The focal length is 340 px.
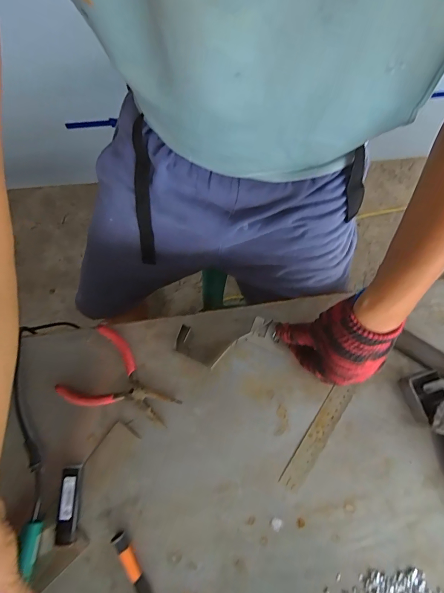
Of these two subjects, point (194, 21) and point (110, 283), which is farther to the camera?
point (110, 283)

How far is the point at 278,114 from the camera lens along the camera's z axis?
11.43 inches

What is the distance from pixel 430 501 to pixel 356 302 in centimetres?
27.0

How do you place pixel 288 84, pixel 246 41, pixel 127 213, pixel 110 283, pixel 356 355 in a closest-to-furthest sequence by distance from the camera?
pixel 246 41, pixel 288 84, pixel 356 355, pixel 127 213, pixel 110 283

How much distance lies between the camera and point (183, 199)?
1.496 feet

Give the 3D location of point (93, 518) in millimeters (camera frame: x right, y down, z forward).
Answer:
(-150, 259, 393)

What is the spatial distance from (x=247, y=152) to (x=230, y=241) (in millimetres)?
158

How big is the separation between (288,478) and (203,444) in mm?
110

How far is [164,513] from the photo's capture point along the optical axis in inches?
15.43

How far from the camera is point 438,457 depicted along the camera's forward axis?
415 millimetres

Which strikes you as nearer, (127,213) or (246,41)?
(246,41)

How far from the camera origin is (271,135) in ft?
1.036

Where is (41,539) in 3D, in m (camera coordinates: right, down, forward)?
(-0.208, 0.280, 0.389)

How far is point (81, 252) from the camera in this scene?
1360 mm

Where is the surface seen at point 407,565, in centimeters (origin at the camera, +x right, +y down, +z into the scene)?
(20.9, 30.3, 38.1)

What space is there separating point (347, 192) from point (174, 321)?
0.946ft

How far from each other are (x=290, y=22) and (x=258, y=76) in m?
0.043

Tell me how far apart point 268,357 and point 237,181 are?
22.9 cm

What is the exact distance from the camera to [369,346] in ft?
1.113

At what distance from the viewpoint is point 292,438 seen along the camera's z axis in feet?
1.370

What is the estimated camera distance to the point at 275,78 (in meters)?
0.255

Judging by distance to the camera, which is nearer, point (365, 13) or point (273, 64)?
point (365, 13)

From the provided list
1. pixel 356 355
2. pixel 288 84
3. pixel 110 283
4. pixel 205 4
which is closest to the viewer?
pixel 205 4
